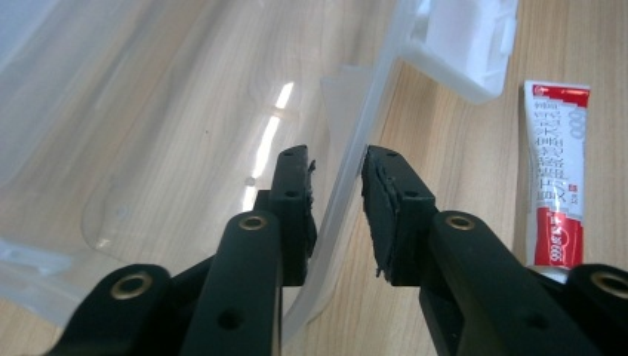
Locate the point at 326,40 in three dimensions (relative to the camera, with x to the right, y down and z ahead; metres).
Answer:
(0.009, -0.102, 0.238)

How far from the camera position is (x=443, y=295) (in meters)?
0.07

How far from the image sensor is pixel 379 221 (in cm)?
9.0

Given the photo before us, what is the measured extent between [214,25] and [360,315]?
0.24 meters

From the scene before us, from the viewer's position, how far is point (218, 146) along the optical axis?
218 mm

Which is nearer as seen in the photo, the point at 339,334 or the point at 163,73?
the point at 339,334

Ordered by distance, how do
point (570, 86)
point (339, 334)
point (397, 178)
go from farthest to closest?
1. point (570, 86)
2. point (339, 334)
3. point (397, 178)

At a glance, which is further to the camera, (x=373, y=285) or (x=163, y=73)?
(x=163, y=73)

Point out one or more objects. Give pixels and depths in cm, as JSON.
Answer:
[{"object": "tube", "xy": [559, 177], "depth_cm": 16.2}]

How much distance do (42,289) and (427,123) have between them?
26.2cm

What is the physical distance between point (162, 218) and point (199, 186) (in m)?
0.03

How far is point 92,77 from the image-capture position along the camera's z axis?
0.26 m

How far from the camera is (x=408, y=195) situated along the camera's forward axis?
81 millimetres

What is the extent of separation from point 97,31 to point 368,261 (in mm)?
298

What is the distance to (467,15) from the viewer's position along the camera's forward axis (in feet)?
0.47

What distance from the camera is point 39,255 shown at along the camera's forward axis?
0.21 metres

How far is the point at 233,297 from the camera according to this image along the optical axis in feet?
0.18

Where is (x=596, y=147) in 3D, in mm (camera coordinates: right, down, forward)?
(161, -17, 182)
